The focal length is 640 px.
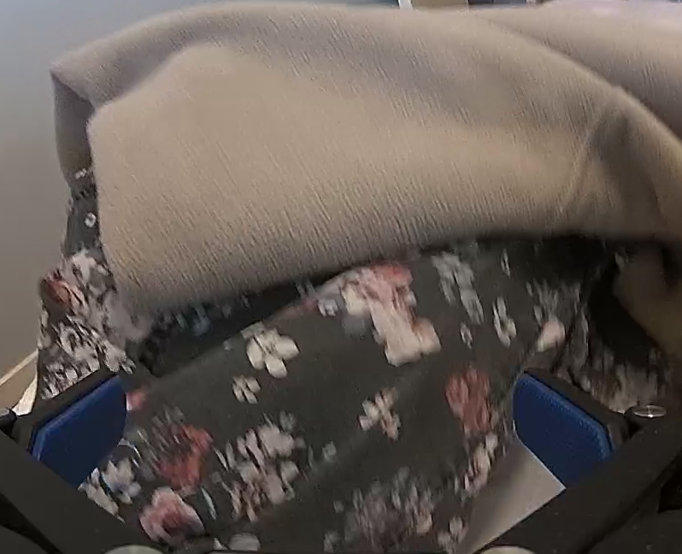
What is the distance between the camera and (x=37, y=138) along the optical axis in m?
1.253

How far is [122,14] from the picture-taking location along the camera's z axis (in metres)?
1.332

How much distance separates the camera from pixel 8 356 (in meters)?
1.309

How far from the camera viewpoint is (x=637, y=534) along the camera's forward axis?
6.2 centimetres

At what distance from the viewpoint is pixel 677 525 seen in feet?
0.203

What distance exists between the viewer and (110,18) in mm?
1313

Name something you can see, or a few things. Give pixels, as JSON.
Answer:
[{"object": "dark floral garment", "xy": [319, 407]}]

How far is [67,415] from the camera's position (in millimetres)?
104

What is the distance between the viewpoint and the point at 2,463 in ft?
0.252
